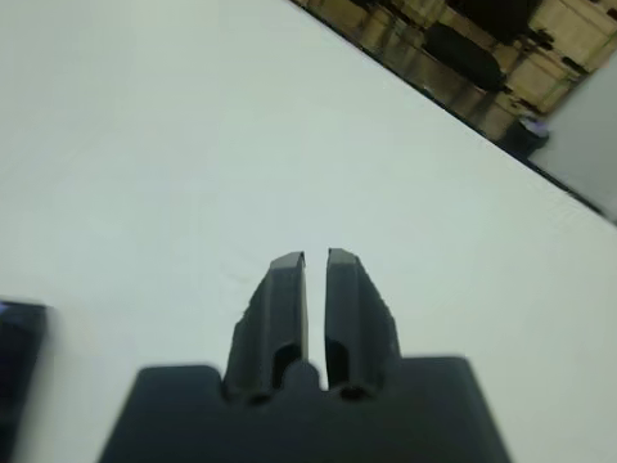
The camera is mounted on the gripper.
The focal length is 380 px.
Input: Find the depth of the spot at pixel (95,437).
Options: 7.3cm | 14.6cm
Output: 14.6cm
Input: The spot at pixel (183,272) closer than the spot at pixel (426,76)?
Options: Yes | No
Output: Yes
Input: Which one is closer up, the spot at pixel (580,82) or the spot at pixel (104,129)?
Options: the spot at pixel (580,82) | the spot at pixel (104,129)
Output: the spot at pixel (104,129)
